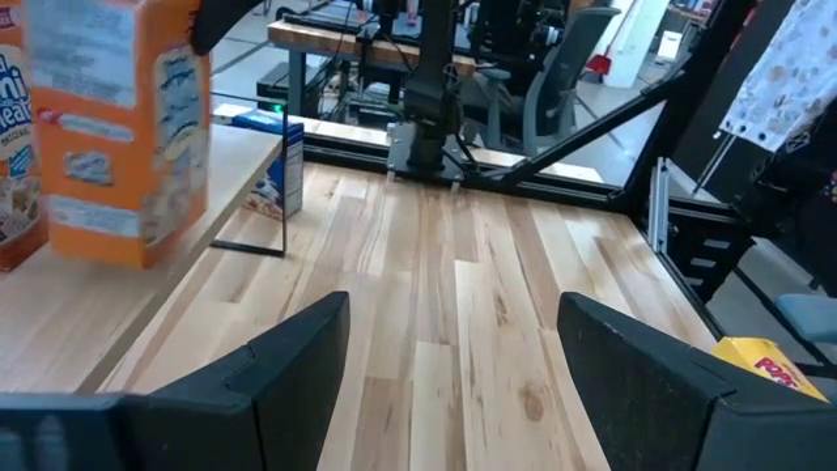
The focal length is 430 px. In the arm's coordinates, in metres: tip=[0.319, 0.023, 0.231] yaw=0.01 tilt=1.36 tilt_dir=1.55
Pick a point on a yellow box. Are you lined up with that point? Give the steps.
Yellow box: at (753, 353)
Spot straight below the gripper: below the picture
Error right in the picture ≈ 0.248 m
Error up in the picture ≈ 0.129 m
Picture right, in the arm's axes = (cos(yaw), sin(yaw)) = (cos(0.01), sin(0.01)) = (1.000, 0.010)
Picture up, in the arm's axes = (-sin(yaw), cos(yaw)) = (-0.010, 1.000)
Move = error right × picture right + error up × picture up = 0.248 × (1.000, 0.010) + 0.129 × (-0.010, 1.000) = (0.247, 0.131) m
Goal = tip + move = (0.319, 0.023) + (0.247, 0.131) = (0.566, 0.154) m
Length of the move = √(0.247² + 0.131²) = 0.280 m
Lined up (within 0.02 m)? 0.280 ≥ 0.02, so no
